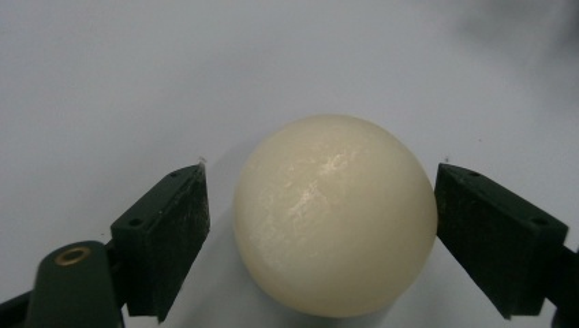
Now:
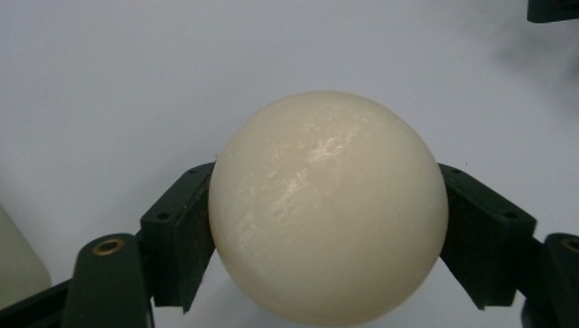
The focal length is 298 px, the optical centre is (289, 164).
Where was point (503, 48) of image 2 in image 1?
[465, 21]
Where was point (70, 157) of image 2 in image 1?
out of view
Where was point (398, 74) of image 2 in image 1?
[320, 65]
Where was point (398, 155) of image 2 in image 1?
moved
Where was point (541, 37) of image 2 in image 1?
[515, 4]
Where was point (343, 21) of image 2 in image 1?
out of view
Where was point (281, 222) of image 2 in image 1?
moved
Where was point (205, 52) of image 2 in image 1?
[43, 50]
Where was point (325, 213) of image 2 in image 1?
moved
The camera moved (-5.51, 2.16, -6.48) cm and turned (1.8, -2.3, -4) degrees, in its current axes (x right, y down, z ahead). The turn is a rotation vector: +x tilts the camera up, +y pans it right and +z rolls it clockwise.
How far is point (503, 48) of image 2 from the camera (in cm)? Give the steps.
Match in image 1: (465, 21)
Lens distortion: small
Without the rotation = (465, 21) rotated by (-1.8, 2.3, 4) degrees = (488, 42)
Parallax in x = 488 − 503 = -15 px
Pixels from centre = 488 − 289 = 199 px
Depth = (focal length × move right − pixels from centre × move ahead) / parallax = (298 × (-5.51) − 199 × (-6.48)) / (-15) = (-1641.98 − (-1289.52)) / (-15) = -352.46 / (-15) = 23.5 cm
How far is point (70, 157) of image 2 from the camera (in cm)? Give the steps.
Match in image 1: out of view, so can't triangulate
Depth by eye ≈ 18.7 cm
